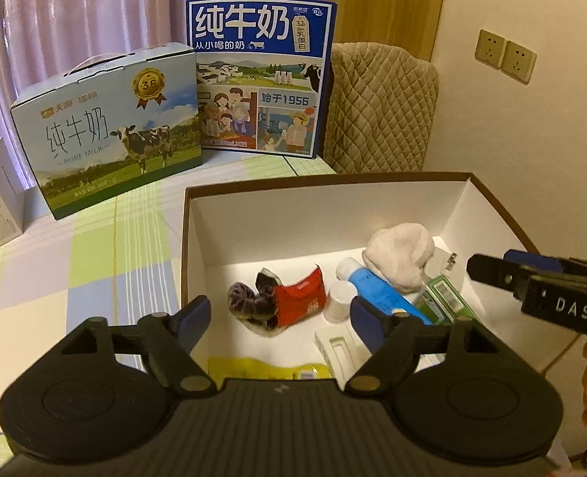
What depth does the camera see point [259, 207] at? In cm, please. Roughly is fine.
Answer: It's roughly 28 centimeters from the lens.
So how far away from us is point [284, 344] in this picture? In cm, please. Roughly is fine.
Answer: 28 centimeters from the camera.
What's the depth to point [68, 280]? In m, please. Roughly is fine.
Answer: Maybe 0.29 meters.
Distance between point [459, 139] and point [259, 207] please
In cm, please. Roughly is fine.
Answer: About 72 centimeters.
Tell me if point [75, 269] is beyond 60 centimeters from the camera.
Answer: nope
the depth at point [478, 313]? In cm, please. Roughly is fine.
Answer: Looks like 32 centimeters.
